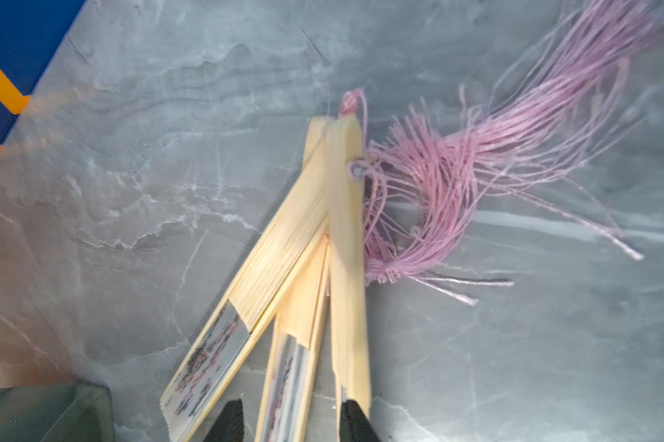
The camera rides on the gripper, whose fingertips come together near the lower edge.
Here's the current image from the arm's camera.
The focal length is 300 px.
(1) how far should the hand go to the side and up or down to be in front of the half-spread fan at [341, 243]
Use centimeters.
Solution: 2.1 centimetres right, 3.0 centimetres up.
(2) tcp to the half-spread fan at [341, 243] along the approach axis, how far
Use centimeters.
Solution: 5.6 centimetres.
